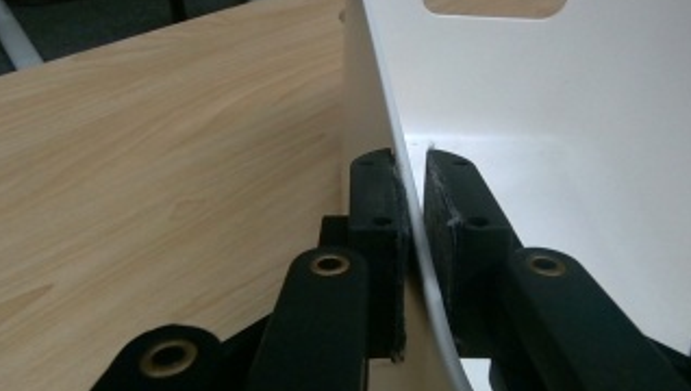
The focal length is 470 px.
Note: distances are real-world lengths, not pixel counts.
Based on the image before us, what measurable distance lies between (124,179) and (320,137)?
4.81 inches

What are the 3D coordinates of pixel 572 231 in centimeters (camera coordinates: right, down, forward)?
(12.8, 2.0, 26.1)

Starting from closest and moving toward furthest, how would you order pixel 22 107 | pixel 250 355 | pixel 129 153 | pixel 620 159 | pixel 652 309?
pixel 250 355
pixel 652 309
pixel 620 159
pixel 129 153
pixel 22 107

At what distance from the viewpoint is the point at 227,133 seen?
31.6 centimetres

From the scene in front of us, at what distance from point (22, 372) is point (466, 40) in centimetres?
27.2

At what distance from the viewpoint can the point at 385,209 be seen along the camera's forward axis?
0.273 ft

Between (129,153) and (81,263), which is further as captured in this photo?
(129,153)

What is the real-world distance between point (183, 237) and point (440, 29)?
18.4 centimetres

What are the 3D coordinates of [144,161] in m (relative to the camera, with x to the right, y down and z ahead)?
(-0.123, -0.021, 0.295)

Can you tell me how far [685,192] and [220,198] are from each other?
25.4 cm

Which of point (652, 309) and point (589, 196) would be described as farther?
point (589, 196)

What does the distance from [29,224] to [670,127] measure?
13.79 inches

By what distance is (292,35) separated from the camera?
407mm

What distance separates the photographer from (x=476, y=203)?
0.268 feet

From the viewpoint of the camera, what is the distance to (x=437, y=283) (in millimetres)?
83

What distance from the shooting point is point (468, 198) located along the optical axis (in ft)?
0.27

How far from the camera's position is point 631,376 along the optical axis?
51mm

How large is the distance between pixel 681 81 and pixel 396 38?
0.15 m

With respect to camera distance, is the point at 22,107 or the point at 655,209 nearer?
the point at 655,209

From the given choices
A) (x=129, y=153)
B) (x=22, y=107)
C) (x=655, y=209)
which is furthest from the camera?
(x=22, y=107)

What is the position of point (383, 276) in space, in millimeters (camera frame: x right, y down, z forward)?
(6, 14, 79)

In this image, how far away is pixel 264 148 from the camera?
308mm

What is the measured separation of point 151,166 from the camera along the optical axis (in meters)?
0.29
